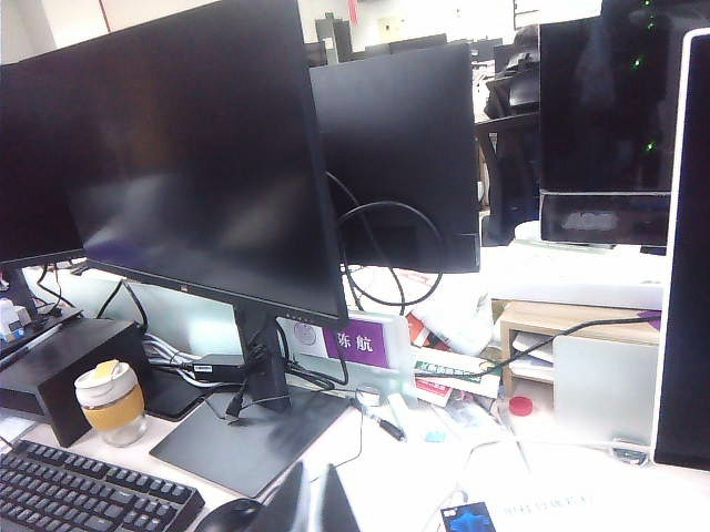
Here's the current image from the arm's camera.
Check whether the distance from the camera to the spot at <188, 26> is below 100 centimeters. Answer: yes
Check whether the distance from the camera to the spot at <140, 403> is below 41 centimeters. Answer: no
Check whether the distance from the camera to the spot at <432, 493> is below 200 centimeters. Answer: yes
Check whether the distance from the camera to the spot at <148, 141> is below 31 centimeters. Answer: no
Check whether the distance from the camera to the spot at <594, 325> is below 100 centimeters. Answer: yes
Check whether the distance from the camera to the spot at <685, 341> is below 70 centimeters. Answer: yes
